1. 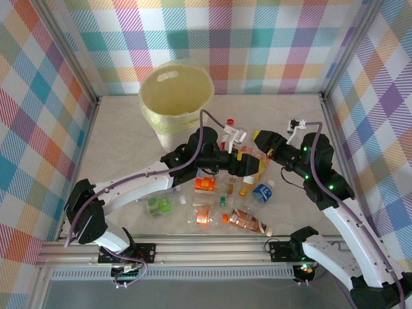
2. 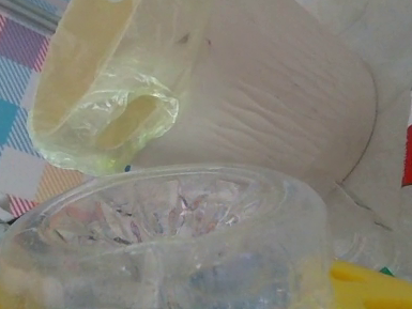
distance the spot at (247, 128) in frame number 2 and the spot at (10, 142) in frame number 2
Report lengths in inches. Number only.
23
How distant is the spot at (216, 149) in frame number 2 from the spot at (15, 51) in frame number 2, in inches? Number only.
25
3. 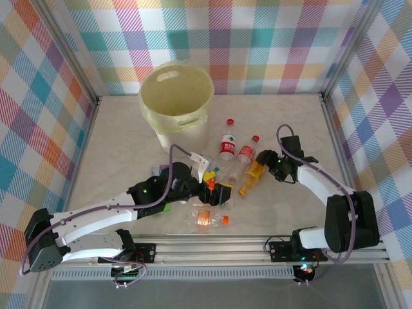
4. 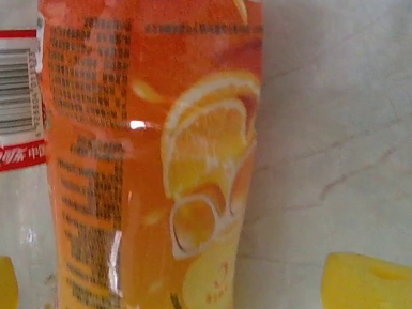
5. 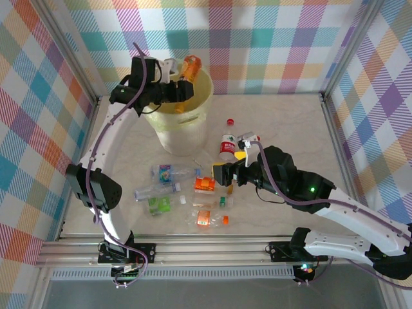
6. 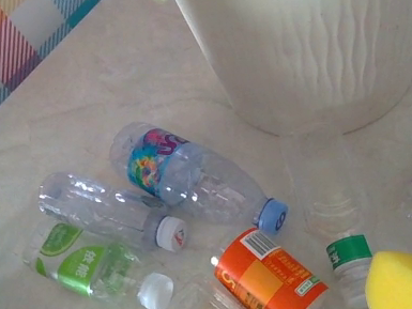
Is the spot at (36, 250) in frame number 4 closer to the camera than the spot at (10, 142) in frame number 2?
yes
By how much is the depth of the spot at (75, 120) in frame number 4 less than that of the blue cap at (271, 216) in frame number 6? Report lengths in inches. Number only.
12
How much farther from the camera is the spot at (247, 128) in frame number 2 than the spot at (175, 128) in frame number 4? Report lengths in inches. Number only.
11
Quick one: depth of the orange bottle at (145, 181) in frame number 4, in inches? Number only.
4
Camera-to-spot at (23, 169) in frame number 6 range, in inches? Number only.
23
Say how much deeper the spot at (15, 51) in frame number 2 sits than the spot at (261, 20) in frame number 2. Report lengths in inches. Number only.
19
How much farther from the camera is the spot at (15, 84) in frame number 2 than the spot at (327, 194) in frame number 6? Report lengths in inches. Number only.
15
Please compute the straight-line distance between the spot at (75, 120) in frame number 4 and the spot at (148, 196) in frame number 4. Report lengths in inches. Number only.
1
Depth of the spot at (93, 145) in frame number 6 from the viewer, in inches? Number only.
22
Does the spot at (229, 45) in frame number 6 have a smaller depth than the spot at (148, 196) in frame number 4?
no
